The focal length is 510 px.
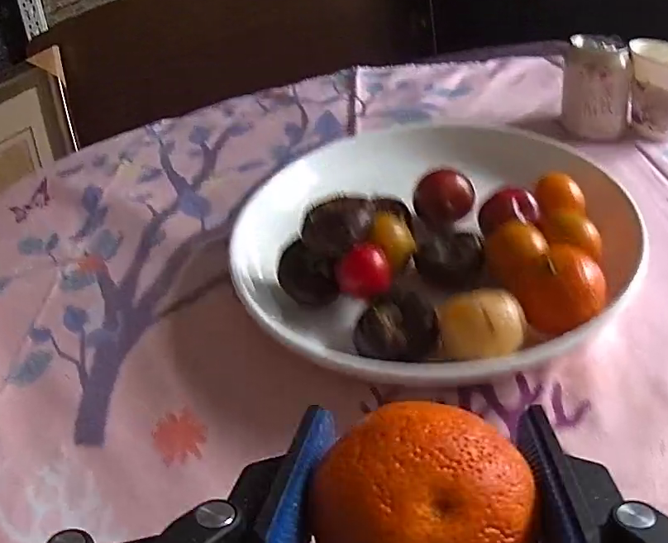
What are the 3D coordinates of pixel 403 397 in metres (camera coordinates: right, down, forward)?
(0.033, 0.062, 0.245)

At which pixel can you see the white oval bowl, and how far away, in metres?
(266, 296), 0.286 metres

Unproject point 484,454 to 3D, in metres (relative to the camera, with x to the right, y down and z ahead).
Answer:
(0.028, 0.035, 0.090)

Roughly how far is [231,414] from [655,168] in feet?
1.24

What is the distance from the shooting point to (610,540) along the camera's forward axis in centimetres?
6.5

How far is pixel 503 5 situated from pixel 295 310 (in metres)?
1.07

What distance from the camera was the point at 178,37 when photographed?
40.63 inches

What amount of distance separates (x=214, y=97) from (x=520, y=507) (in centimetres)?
117.4

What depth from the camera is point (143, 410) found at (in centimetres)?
26.8

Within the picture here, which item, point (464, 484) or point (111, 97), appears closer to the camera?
point (464, 484)

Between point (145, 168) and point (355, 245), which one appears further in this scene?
point (145, 168)

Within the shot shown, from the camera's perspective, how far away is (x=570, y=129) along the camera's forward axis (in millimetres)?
425

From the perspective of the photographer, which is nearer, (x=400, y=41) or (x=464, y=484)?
(x=464, y=484)

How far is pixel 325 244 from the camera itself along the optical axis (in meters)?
0.26

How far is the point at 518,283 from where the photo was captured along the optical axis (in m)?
0.23

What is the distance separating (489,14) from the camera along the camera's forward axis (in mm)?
1047

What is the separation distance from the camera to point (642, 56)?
1.173 ft

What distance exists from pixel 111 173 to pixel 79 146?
0.66m
